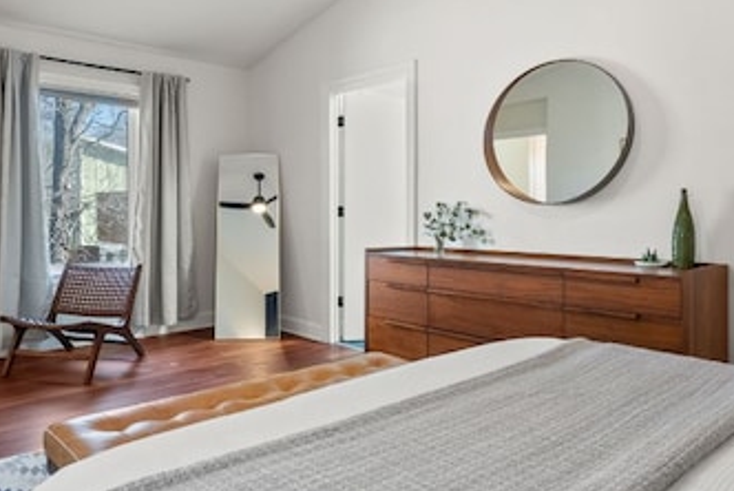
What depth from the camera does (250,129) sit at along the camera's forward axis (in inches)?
206

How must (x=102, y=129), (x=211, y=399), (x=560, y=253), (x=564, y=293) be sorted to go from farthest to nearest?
(x=102, y=129) → (x=560, y=253) → (x=564, y=293) → (x=211, y=399)

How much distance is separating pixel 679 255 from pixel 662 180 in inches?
16.3

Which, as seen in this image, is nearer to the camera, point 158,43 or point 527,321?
point 527,321

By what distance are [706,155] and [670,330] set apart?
35.5 inches

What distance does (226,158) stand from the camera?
15.9 ft

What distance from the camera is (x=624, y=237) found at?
330cm

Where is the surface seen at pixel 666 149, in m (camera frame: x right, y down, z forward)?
(1.41, -0.48, 3.17)

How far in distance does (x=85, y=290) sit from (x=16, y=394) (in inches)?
38.3

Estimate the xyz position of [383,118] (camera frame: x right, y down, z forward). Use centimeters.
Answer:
(10, -106, 494)

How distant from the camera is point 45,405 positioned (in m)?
2.89

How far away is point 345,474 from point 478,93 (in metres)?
3.12

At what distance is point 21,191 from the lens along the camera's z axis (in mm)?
3697

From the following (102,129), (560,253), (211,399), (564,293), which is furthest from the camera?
(102,129)

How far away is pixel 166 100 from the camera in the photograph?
4511 millimetres

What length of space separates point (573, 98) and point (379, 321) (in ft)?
5.34

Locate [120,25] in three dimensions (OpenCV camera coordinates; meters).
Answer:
(-1.81, -1.62, 4.01)

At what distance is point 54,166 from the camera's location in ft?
13.6

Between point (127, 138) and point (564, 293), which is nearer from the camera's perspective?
point (564, 293)

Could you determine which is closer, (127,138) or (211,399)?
(211,399)

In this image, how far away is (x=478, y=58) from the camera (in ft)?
12.2

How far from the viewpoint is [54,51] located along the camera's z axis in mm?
3914

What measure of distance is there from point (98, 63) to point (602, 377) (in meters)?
4.02
